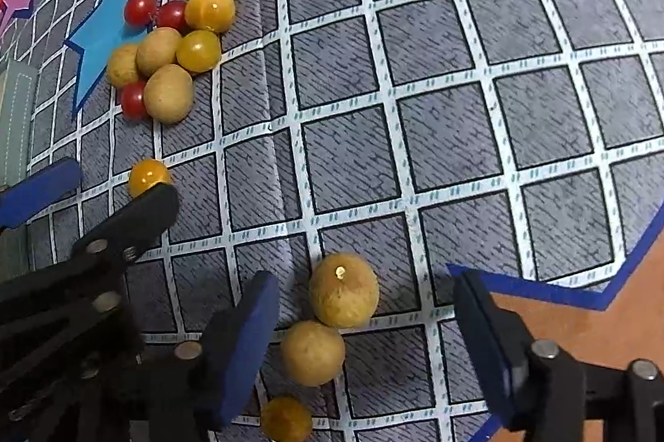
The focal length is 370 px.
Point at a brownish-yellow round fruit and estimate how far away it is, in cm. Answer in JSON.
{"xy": [345, 291], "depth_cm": 11.5}
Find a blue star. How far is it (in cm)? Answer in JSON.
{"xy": [101, 31], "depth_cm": 18.8}
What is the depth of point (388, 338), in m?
0.131
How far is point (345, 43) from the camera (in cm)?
14.7
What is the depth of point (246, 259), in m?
0.145
